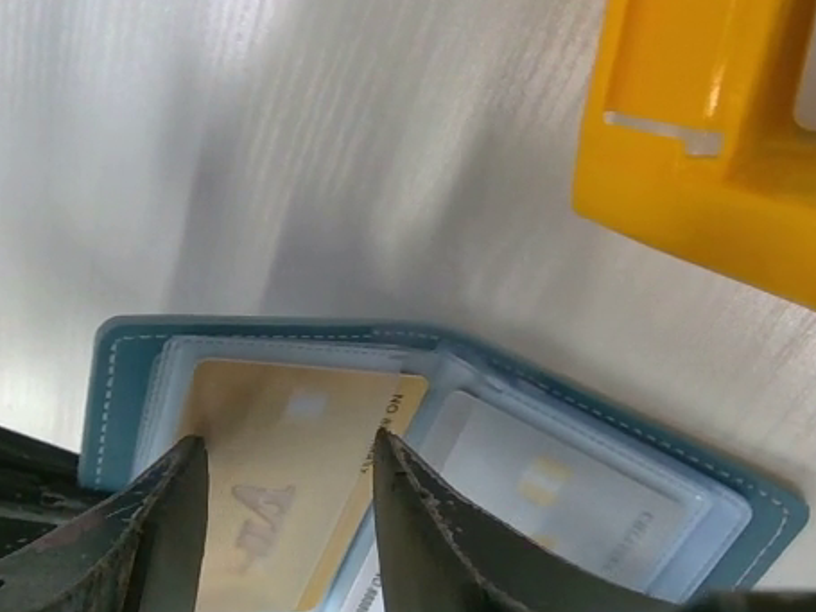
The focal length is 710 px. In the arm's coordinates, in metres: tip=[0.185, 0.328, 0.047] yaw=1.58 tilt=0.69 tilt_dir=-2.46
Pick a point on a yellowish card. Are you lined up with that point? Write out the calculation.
Yellowish card: pixel (286, 429)
Spot straight below the gripper: (305, 437)
Gap right in the image ≈ -0.004 m
Gap up in the image ≈ 0.002 m
Image right, in the arm's axes = (cos(yaw), sin(yaw)) = (cos(1.58), sin(1.58)) = (-0.009, 1.000)
Image up, in the arm's axes = (-sin(yaw), cos(yaw)) = (-1.000, -0.009)
Move = gap right * image right + gap up * image up = -0.004 * (-0.009, 1.000) + 0.002 * (-1.000, -0.009) = (-0.002, -0.004) m
Target = tip + move = (0.185, 0.328) + (-0.002, -0.004) = (0.183, 0.324) m
Distance to move = sqrt((-0.002)^2 + (-0.004)^2) = 0.004 m
Lined up (within 0.02 m)? 0.004 < 0.02, so yes
